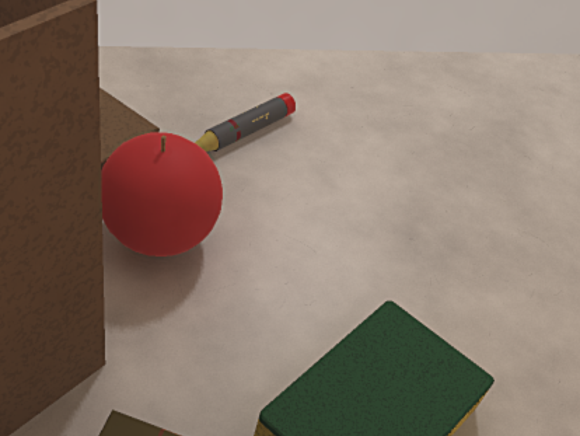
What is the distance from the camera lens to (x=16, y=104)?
255 mm

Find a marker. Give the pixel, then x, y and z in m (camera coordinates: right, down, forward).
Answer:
(247, 122), at (-0.031, -0.067, 0.556)

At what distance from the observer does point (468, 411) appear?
0.402m

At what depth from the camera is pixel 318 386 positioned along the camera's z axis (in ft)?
1.289

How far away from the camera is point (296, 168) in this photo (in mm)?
552

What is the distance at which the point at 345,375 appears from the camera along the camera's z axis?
1.314ft

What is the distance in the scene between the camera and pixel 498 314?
0.487 metres

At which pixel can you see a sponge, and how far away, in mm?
(373, 408), 389 mm

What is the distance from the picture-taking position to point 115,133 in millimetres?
514

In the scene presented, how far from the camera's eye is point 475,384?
0.410m
